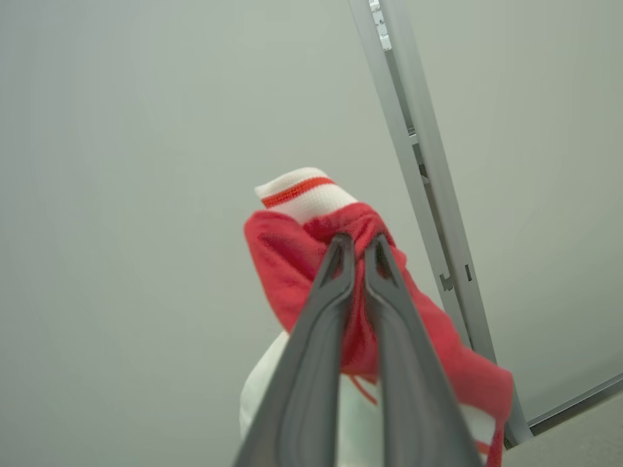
The range from the camera to the point at (30, 196) is 20.0 inches.
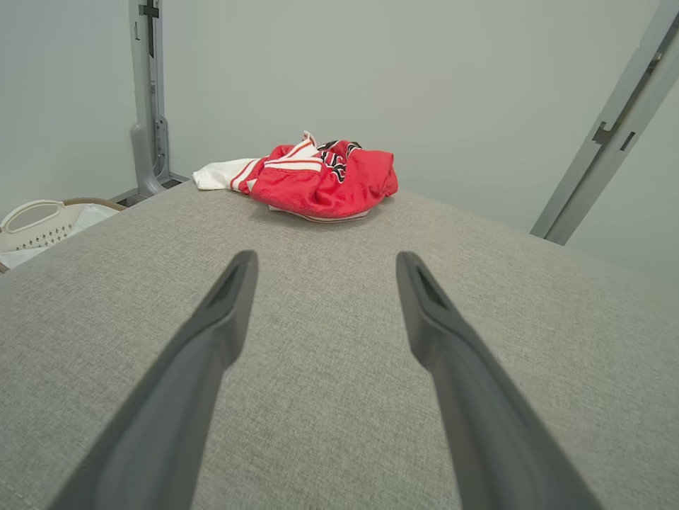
The range from the camera to the point at (303, 83) is 30.0 inches.
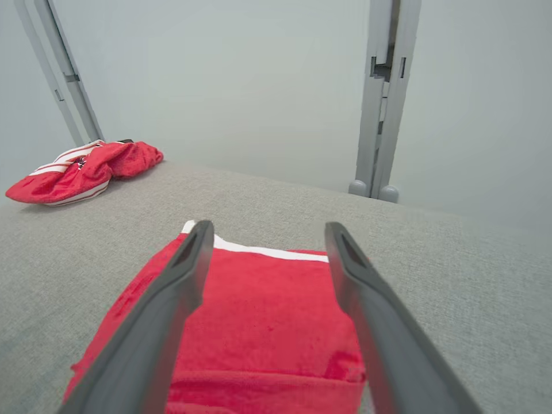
The range from the camera to the point at (537, 276) is 10.1 inches.
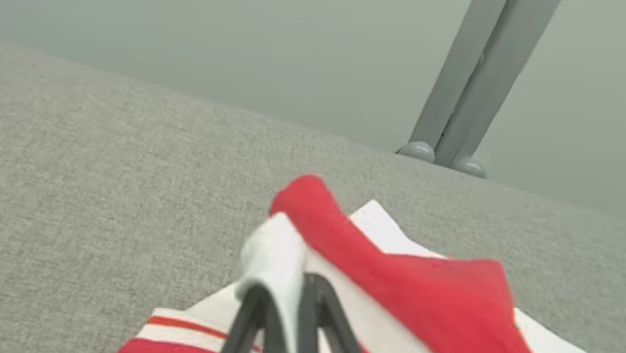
The range from the camera to the point at (35, 129) is 10.2 inches.
